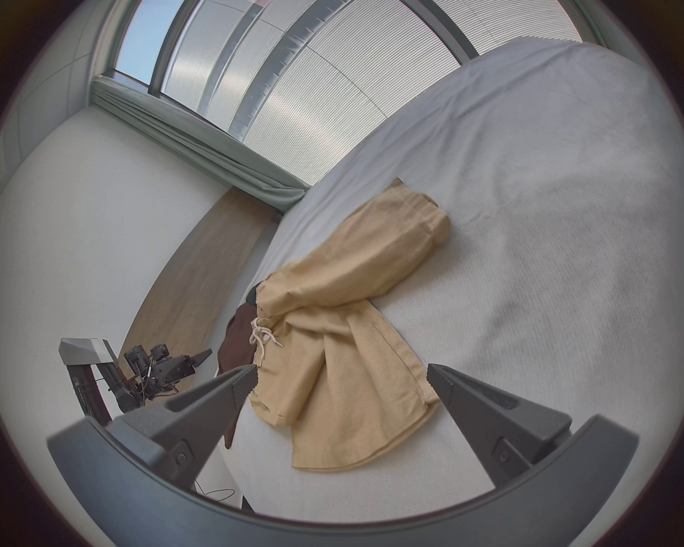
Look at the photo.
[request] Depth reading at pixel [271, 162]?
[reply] 1.08 m.
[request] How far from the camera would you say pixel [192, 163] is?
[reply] 1.03 m.
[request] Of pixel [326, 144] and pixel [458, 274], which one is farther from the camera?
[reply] Pixel [326, 144].
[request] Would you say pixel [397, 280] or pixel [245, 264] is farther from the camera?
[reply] Pixel [245, 264].
